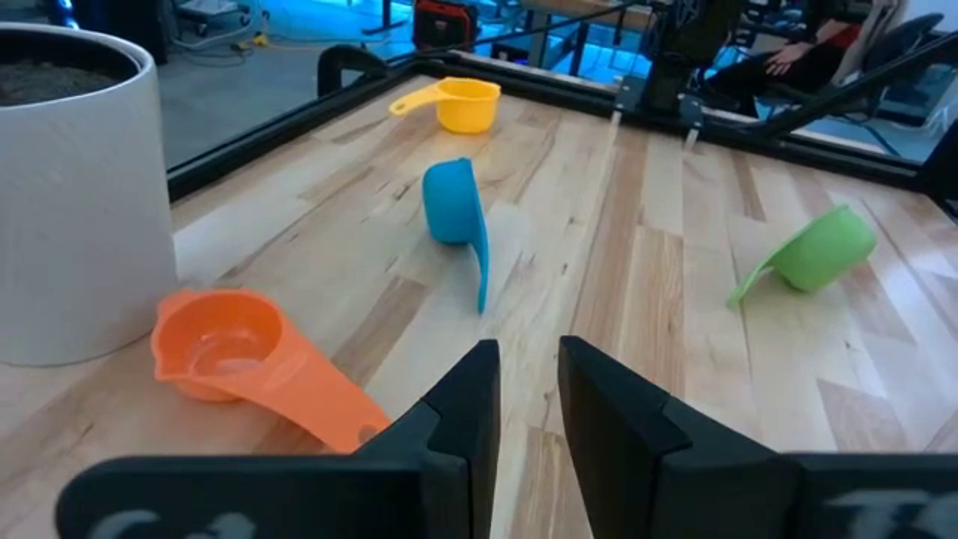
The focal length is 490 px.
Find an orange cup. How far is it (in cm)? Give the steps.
Pixel: (234, 354)
Edge pixels: (159, 320), (373, 401)
Span in the image = √((373 − 159)² + (401 − 320)²) = 229 px
Actual span ≈ 11.5 cm
Distance from the camera = focal length × actual span / span in the image = 490 × 11.5 / 229 = 24.6 cm
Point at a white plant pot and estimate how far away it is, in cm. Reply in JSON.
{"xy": [87, 259], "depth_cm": 23.1}
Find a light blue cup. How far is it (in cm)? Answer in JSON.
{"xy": [451, 192], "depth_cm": 35.4}
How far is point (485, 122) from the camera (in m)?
0.585
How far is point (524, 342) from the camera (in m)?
0.315
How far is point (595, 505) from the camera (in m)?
0.082
